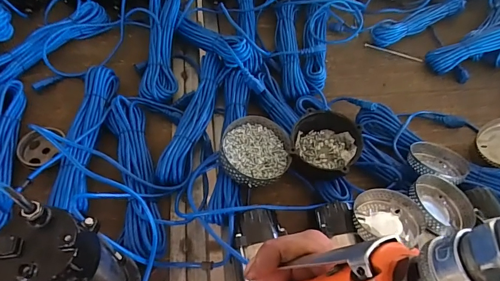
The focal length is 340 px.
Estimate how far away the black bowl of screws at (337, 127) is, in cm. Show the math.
Edge pixels: (290, 143), (363, 143)
Actual size ≈ 13.8 cm
Apparent size = 363 - 290 = 73 px
Distance from the camera = focal length × actual size / apparent size = 340 × 13.8 / 73 = 64.3 cm
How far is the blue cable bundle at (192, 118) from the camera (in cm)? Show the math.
Edge pixels: (217, 55), (161, 185)
Actual size ≈ 29.5 cm
Apparent size = √((217 - 161)² + (185 - 55)²) = 142 px
Distance from the camera = focal length × actual size / apparent size = 340 × 29.5 / 142 = 70.6 cm
